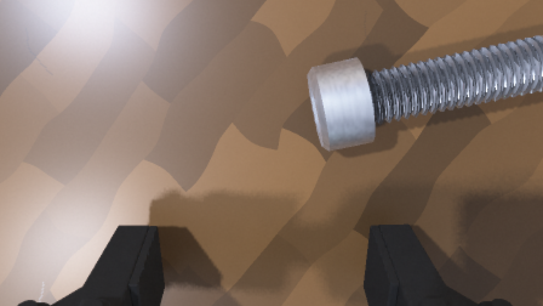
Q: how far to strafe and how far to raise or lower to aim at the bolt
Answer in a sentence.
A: I'd say 44 mm right and 53 mm up.
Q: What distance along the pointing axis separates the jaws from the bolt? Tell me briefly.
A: About 5 mm along the axis.
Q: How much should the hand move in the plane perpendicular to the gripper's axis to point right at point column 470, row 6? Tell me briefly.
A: 63 mm right and 70 mm up, then it's aligned.
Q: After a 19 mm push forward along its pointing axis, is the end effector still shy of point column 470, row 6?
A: Yes.
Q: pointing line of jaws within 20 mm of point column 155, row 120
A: No.
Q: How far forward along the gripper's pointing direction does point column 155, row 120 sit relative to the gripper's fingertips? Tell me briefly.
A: Close to 23 mm.
